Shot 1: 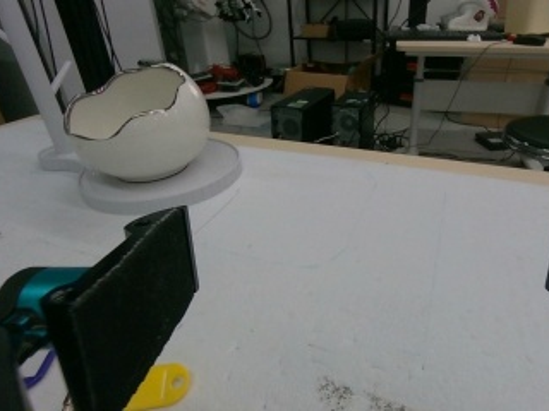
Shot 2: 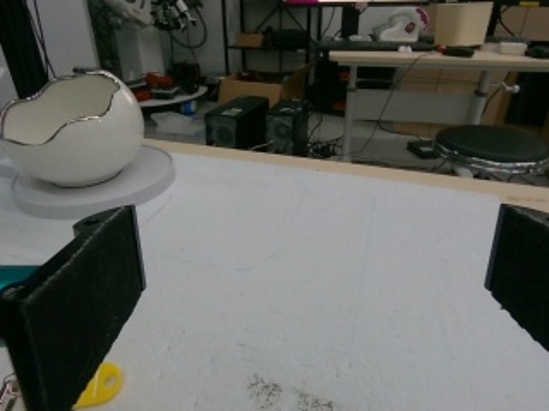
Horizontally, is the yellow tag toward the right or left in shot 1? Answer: left
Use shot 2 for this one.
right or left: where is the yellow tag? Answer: left
